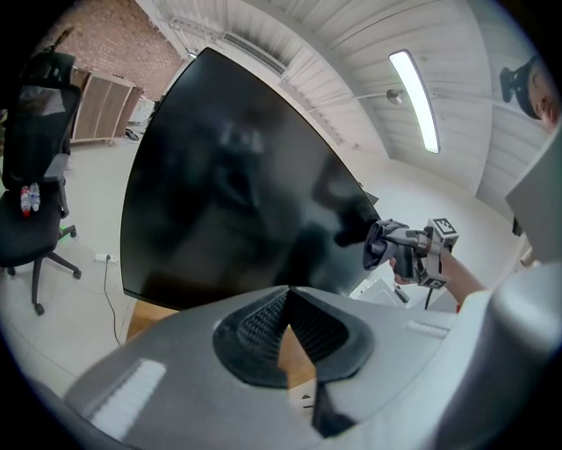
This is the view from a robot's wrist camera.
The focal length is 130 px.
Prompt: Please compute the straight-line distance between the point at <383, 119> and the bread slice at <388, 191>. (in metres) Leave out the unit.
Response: No bread slice in view.

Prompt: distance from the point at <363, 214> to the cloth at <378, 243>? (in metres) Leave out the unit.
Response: 0.09

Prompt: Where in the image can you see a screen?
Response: <228, 176>

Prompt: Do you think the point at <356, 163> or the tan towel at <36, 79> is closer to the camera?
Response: Not visible.

